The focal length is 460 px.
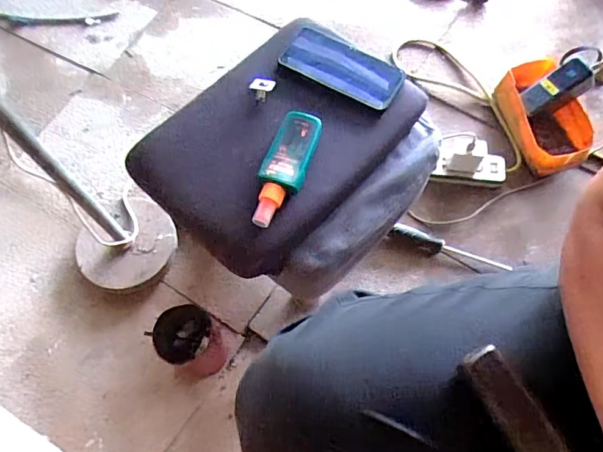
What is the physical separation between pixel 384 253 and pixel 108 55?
72.1 centimetres

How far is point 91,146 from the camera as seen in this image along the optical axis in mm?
912

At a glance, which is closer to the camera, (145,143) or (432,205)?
(145,143)

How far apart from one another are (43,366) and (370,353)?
635 mm

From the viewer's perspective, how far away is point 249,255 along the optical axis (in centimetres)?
54.7

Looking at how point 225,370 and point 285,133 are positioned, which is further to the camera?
point 225,370

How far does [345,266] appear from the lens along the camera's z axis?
1.928 ft

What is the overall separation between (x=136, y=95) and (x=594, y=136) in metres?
0.90

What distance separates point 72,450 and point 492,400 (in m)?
0.67

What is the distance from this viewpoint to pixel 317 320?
13.71 inches

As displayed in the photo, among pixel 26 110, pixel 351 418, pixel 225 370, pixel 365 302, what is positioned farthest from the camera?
pixel 26 110

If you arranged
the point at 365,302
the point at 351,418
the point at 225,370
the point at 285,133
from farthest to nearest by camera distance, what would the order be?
the point at 225,370, the point at 285,133, the point at 365,302, the point at 351,418

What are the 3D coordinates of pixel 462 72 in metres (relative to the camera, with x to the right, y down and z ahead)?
(0.334, -0.318, 0.962)

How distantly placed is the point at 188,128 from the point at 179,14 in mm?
611

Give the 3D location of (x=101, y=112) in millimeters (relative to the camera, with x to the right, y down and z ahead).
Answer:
(-406, -229, 941)

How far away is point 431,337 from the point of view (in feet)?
1.06

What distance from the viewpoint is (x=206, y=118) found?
581mm

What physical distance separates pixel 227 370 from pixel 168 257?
216 millimetres

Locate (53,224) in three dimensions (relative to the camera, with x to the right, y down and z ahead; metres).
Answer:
(-0.449, -0.003, 0.839)

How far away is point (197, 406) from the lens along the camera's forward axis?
2.370ft

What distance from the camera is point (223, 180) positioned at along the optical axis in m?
0.58

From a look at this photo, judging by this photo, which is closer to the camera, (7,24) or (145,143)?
(145,143)

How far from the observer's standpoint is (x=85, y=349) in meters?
0.75
